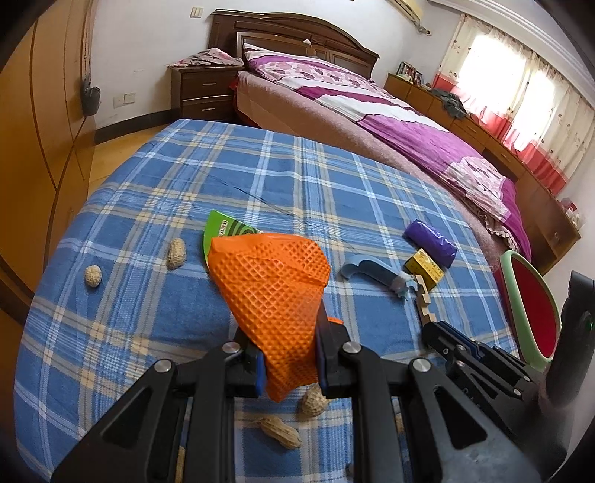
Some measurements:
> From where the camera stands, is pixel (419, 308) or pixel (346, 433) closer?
pixel (346, 433)
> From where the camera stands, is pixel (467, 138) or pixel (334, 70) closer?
pixel (334, 70)
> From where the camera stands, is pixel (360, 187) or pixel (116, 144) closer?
pixel (360, 187)
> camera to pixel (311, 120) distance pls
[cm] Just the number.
94.1
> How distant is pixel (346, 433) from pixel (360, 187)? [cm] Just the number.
29.1
